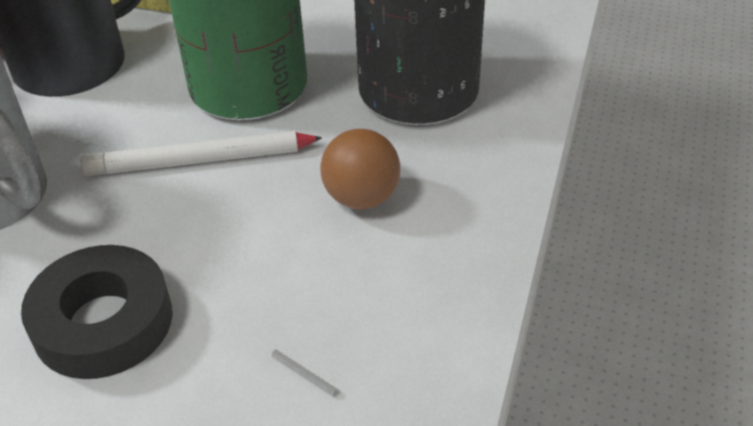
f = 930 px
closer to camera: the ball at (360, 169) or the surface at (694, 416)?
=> the ball at (360, 169)
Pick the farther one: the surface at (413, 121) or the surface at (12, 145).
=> the surface at (413, 121)
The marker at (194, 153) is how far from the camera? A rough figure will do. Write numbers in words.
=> twenty-one inches
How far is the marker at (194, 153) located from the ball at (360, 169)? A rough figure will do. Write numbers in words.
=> four inches
